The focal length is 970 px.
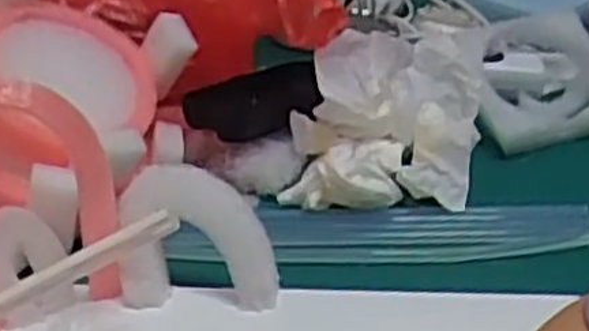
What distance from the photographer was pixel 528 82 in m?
0.655

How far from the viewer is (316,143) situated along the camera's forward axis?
0.582 m

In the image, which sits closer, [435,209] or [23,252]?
[23,252]

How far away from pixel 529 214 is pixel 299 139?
14.3cm

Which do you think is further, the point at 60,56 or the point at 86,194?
the point at 60,56

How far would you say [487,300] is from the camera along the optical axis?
1.567 ft

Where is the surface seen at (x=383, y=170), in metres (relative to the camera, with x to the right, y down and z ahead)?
(0.052, 0.003, 0.562)

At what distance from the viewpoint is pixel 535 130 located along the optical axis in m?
0.597

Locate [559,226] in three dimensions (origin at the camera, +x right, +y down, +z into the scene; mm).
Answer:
(147, 34, 527)

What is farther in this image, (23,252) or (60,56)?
(60,56)

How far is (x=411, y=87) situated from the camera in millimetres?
593

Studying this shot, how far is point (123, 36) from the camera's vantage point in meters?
0.586

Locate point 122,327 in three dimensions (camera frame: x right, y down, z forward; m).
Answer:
(-0.083, 0.079, 0.474)

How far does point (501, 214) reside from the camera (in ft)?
1.766

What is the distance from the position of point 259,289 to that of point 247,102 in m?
0.168

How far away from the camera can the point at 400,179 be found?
0.558m

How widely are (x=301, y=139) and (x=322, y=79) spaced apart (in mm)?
38

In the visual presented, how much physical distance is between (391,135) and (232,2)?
123mm

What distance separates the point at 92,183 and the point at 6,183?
0.091 m

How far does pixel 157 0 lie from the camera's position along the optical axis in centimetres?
59.8

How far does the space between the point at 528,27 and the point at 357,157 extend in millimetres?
179
